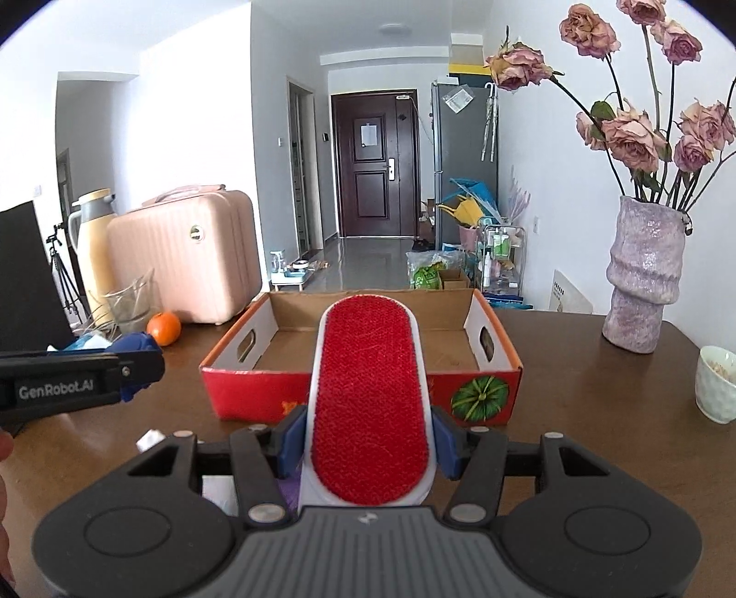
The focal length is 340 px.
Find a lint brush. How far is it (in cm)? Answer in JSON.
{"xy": [368, 400], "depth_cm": 13.3}
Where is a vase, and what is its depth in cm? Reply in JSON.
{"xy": [644, 276], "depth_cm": 38.1}
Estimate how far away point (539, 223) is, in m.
1.574
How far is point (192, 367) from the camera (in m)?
0.467
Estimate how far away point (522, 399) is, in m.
0.372
